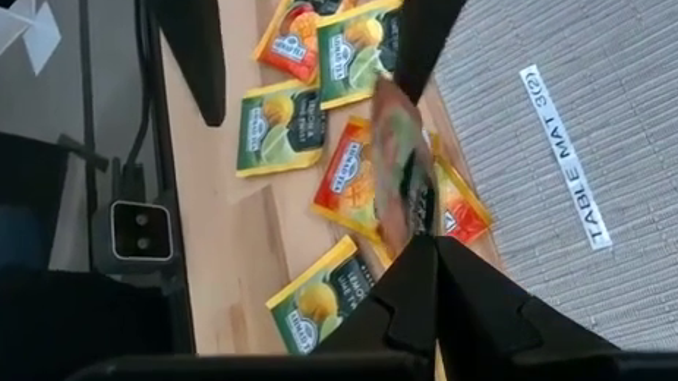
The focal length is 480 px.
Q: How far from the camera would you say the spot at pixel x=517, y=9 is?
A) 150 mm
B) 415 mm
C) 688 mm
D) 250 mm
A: D) 250 mm
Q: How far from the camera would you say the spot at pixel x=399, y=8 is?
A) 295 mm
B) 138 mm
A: A) 295 mm
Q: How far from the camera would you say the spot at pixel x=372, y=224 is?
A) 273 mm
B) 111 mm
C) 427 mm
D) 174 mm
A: A) 273 mm
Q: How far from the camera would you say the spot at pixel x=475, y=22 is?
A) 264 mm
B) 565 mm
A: A) 264 mm
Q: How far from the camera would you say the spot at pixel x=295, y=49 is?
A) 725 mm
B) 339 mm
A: B) 339 mm
